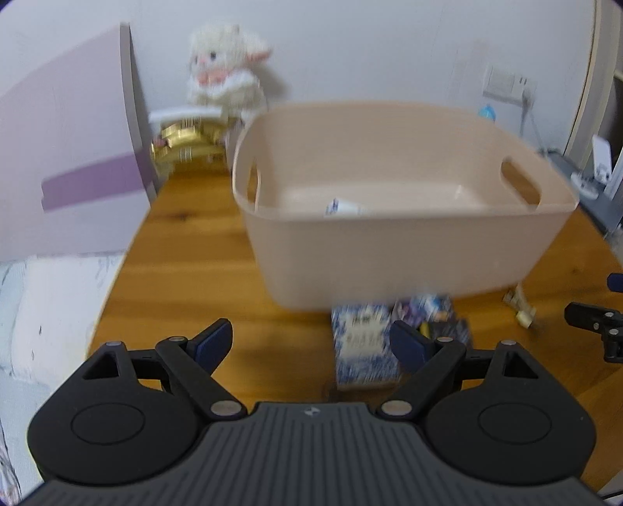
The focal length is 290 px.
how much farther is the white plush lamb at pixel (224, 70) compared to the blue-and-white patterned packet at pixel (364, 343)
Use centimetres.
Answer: about 19.9 cm
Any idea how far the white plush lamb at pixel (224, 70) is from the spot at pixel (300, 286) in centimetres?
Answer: about 40.7 cm
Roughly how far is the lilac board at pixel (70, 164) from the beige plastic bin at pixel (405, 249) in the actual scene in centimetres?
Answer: about 72.2 cm
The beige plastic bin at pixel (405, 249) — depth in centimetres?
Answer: about 17.6 cm
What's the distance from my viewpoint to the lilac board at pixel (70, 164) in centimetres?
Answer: about 47.8 cm
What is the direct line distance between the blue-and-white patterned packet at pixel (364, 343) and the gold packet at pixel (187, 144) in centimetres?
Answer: about 37.3 cm
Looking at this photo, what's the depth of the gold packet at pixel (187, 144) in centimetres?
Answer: about 38.9 cm
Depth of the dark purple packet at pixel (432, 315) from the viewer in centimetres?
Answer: about 21.4 cm
